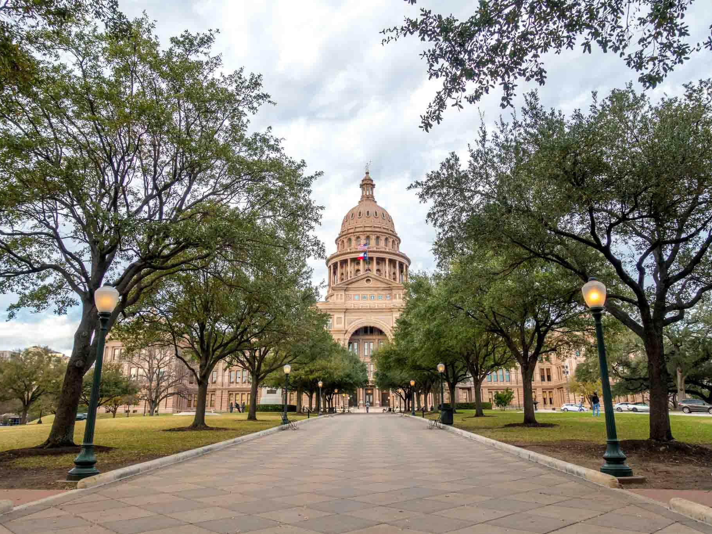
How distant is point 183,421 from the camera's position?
38.7m

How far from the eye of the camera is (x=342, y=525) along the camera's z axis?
5.86 metres

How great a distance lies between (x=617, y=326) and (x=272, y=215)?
62.6 feet

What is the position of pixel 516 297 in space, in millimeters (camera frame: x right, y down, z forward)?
(7324, 1414, 21845)

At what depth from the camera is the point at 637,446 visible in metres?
13.5

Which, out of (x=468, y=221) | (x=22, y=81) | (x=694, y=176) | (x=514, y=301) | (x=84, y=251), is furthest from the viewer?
(x=514, y=301)

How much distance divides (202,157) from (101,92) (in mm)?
3252

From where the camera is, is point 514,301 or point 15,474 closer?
point 15,474

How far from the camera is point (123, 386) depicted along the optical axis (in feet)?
207

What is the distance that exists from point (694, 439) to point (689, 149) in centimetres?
1078

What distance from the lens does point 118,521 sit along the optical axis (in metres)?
6.14

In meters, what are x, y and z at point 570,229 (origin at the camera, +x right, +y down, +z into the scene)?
(7.26, -1.27, 16.16)

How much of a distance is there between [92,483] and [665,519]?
904 centimetres

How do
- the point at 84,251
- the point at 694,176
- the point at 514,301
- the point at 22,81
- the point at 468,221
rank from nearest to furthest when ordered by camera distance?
the point at 22,81 < the point at 694,176 < the point at 468,221 < the point at 84,251 < the point at 514,301

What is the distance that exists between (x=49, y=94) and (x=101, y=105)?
1.39 meters

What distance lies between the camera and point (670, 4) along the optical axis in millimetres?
7949

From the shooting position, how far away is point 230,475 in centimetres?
1013

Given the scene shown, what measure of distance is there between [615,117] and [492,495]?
11.6 meters

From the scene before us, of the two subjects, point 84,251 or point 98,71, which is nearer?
point 98,71

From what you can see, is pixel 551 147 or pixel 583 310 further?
pixel 583 310

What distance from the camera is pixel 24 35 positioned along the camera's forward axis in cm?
971

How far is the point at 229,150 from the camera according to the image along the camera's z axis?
16428 mm

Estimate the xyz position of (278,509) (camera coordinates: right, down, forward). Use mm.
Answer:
(-1096, 3424, 6786)
